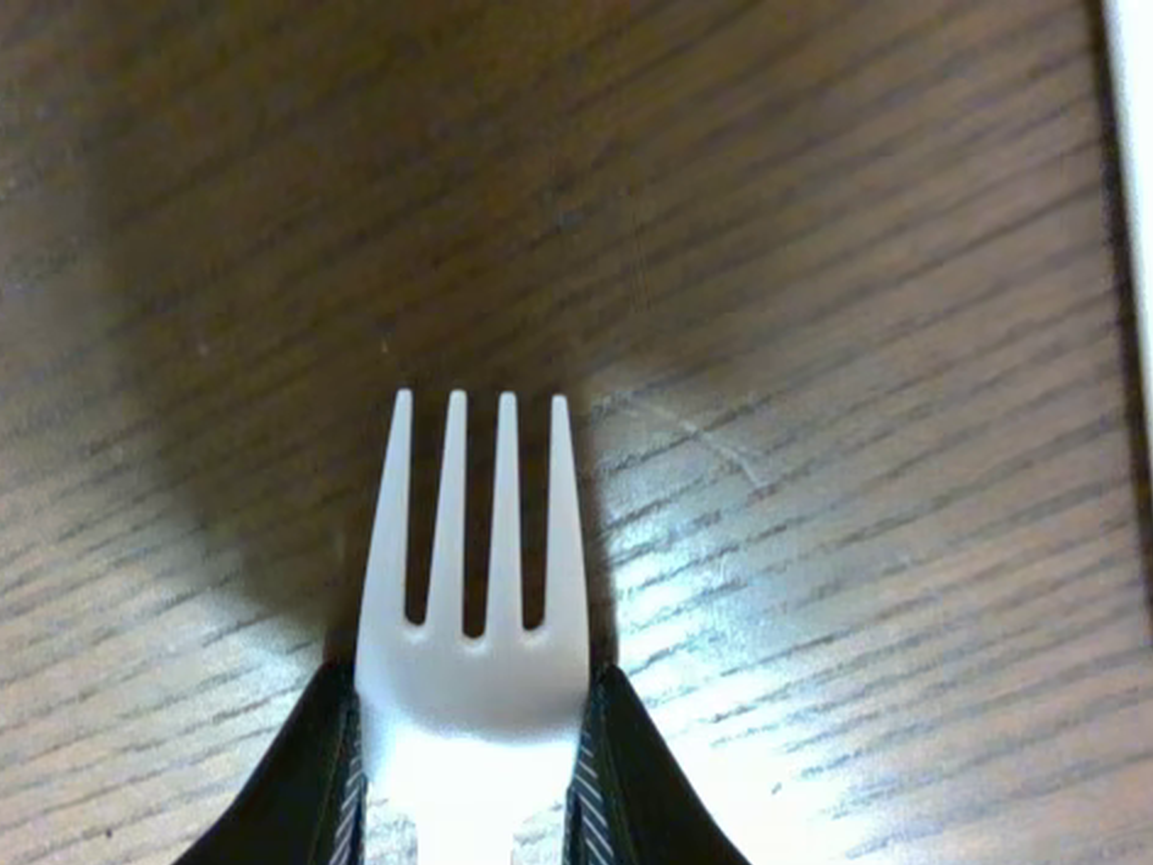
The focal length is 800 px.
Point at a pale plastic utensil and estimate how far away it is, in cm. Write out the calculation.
Position in the image: (470, 700)
Edges: (360, 635), (587, 635)
Size in the image = 587 - 360 = 227 px
Real size ~ 2.4 cm
Depth = focal length * real size / size in the image = 800 * 2.4 / 227 = 8.5 cm
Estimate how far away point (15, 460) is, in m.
0.084
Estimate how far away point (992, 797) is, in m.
0.101
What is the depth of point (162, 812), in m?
0.106
